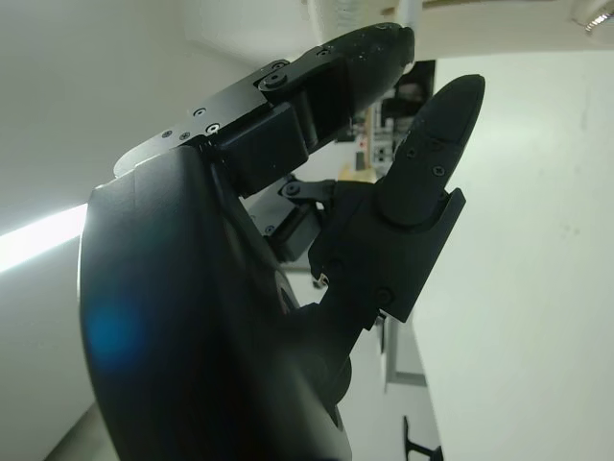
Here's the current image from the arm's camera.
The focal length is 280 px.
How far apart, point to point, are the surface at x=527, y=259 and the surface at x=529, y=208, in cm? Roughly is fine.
The distance is about 4 cm.
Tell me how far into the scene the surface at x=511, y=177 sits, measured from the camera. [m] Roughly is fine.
Estimated at 0.27 m.
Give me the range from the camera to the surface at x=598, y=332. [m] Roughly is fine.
The depth is 0.17 m.
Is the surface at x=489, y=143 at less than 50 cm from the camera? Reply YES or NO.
YES.
